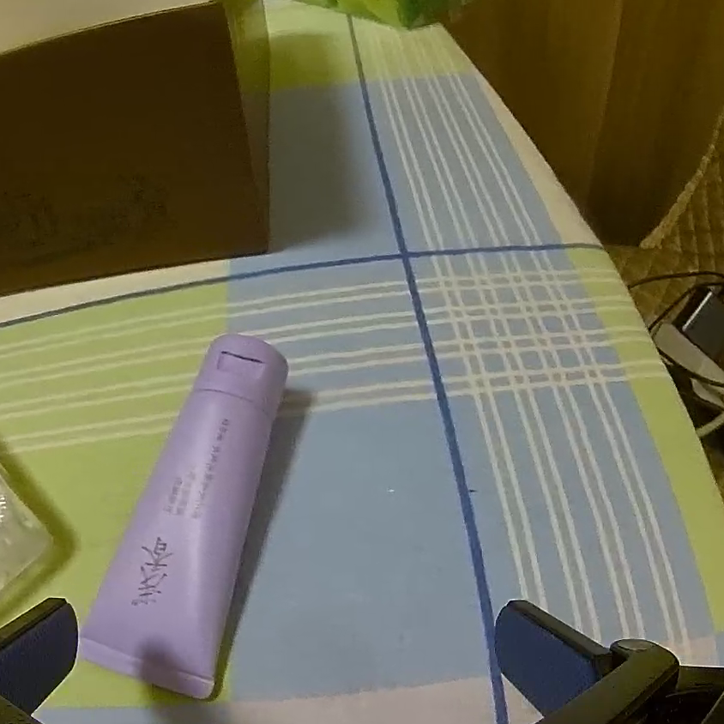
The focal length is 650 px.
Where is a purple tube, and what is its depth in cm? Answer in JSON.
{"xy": [157, 618], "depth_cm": 18.1}
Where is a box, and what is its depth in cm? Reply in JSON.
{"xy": [62, 115], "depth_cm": 20.9}
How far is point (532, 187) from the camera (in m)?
0.284
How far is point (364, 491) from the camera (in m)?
0.208
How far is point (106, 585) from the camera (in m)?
0.189
